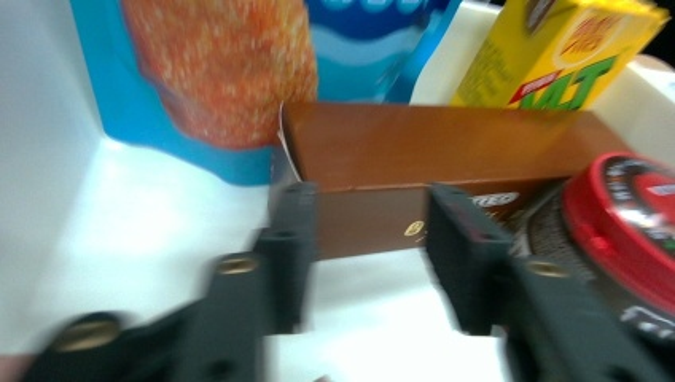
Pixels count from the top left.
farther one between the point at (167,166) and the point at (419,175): the point at (167,166)
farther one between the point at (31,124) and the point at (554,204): the point at (554,204)
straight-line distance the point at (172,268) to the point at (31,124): 7 centimetres
